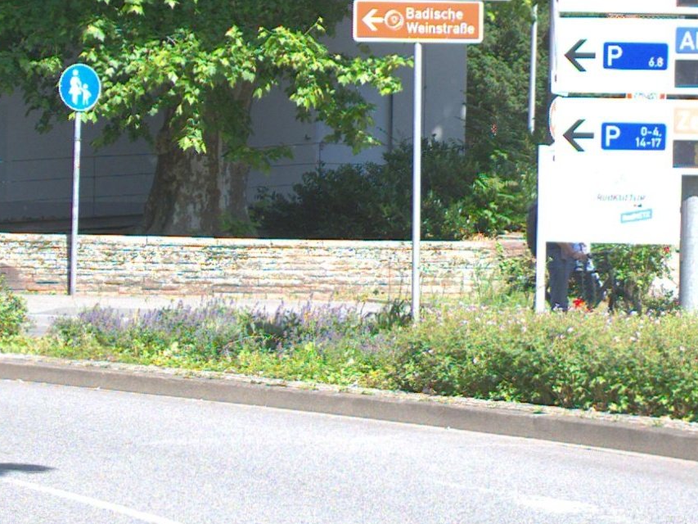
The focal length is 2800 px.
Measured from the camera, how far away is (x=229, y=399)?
69.7 ft

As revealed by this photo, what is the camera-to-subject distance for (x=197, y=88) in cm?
3989

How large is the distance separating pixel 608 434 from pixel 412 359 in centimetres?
287

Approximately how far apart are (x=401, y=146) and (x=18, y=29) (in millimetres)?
9487

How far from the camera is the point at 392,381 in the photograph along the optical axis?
21149 millimetres

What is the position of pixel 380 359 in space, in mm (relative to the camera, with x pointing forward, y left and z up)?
(22037, -249, -766)

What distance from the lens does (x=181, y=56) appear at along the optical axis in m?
39.2

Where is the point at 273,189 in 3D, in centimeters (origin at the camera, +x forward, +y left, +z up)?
(4830, 130, 124)

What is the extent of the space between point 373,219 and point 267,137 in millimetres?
2362

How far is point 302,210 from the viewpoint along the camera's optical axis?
1768 inches

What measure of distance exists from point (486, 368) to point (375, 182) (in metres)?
23.1

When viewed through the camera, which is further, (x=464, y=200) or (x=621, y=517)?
(x=464, y=200)

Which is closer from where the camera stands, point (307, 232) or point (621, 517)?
point (621, 517)

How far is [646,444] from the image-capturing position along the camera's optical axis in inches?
694

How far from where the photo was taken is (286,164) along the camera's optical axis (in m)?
41.8

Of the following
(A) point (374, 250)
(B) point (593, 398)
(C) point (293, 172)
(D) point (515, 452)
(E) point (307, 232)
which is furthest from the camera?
(C) point (293, 172)

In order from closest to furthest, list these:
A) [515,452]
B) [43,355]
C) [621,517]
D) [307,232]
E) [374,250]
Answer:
[621,517]
[515,452]
[43,355]
[374,250]
[307,232]

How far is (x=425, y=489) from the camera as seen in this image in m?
15.3

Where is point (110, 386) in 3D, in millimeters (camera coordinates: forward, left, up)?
(22328, 1901, -983)

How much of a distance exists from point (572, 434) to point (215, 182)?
1001 inches

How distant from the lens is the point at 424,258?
37303mm

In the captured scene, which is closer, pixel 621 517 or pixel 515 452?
pixel 621 517

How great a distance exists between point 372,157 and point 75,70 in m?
9.34
